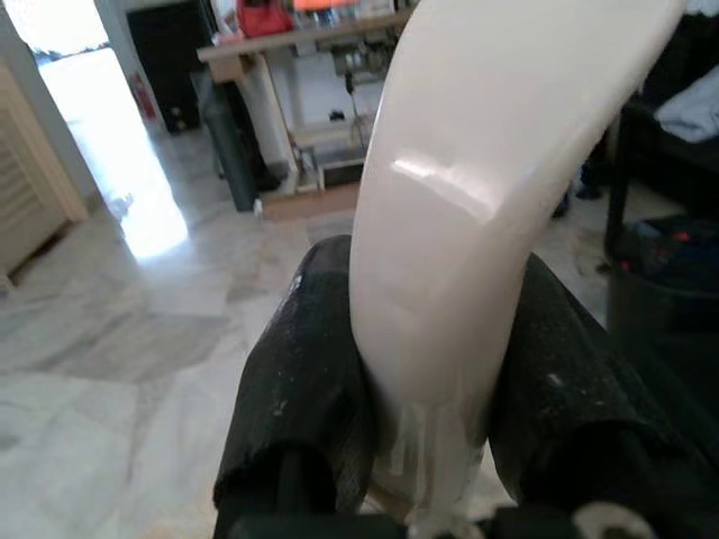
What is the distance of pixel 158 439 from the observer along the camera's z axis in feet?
3.469

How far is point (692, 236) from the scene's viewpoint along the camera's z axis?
0.931 m

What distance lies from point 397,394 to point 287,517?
0.040m

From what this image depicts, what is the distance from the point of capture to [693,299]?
836 mm

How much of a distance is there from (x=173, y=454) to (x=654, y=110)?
1.400 m

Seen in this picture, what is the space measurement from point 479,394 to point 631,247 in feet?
3.443

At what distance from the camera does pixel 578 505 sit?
9.0cm

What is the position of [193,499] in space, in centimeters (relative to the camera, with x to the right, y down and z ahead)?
(-34.0, 48.0, 91.8)

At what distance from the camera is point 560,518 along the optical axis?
9.0 centimetres

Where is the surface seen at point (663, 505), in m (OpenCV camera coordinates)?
(0.054, 0.044, 0.082)

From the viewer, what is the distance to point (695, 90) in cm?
93.2

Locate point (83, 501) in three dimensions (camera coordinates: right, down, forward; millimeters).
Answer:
(-583, 502, 953)

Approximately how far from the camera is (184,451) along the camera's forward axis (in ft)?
3.337

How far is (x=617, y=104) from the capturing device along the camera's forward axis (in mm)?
79

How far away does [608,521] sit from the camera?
0.087m
